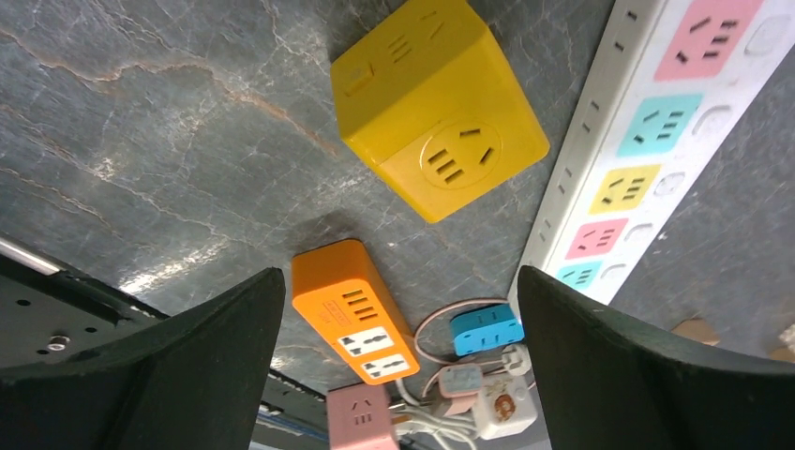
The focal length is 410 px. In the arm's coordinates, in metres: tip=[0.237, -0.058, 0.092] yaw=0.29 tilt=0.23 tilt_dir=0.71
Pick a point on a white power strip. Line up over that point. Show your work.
White power strip: pixel (691, 53)
Where the gripper would land: (363, 146)
Gap right in the picture: about 0.139 m
Gap up in the picture: about 0.049 m
Picture right, in the arm's axes = (cos(yaw), sin(yaw)) = (cos(0.29), sin(0.29)) = (0.958, 0.286)
Picture up, in the arm's axes = (-sin(yaw), cos(yaw)) = (-0.286, 0.958)
Move = gap right * picture right + gap up * picture up = 0.139 * (0.958, 0.286) + 0.049 * (-0.286, 0.958) = (0.119, 0.087) m
Goal = tip + move = (0.237, -0.058) + (0.119, 0.087) = (0.356, 0.029) m
Distance to move = sqrt(0.119^2 + 0.087^2) = 0.147 m
Lined up already (within 0.02 m)? 0.147 >= 0.02, so no
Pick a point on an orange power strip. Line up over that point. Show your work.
Orange power strip: pixel (343, 302)
Where the gripper would land: (363, 146)
Gap right in the picture: about -0.024 m
Gap up in the picture: about -0.092 m
Picture right, in the arm's axes = (cos(yaw), sin(yaw)) = (cos(0.29), sin(0.29)) = (0.958, 0.286)
Picture up, in the arm's axes = (-sin(yaw), cos(yaw)) = (-0.286, 0.958)
Move = gap right * picture right + gap up * picture up = -0.024 * (0.958, 0.286) + (-0.092) * (-0.286, 0.958) = (0.003, -0.095) m
Goal = tip + move = (0.237, -0.058) + (0.003, -0.095) = (0.240, -0.153) m
Distance to move = sqrt(0.003^2 + (-0.095)^2) = 0.095 m
Lined up already (within 0.02 m)? 0.095 >= 0.02, so no
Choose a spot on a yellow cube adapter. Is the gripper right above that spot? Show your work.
Yellow cube adapter: pixel (437, 121)
Where the gripper would land: (363, 146)
Gap right in the picture: about 0.019 m
Gap up in the picture: about 0.049 m
Picture right, in the arm's axes = (cos(yaw), sin(yaw)) = (cos(0.29), sin(0.29)) = (0.958, 0.286)
Picture up, in the arm's axes = (-sin(yaw), cos(yaw)) = (-0.286, 0.958)
Move = gap right * picture right + gap up * picture up = 0.019 * (0.958, 0.286) + 0.049 * (-0.286, 0.958) = (0.004, 0.052) m
Goal = tip + move = (0.237, -0.058) + (0.004, 0.052) = (0.241, -0.006) m
Distance to move = sqrt(0.004^2 + 0.052^2) = 0.052 m
Lined up (within 0.02 m)? 0.052 >= 0.02, so no
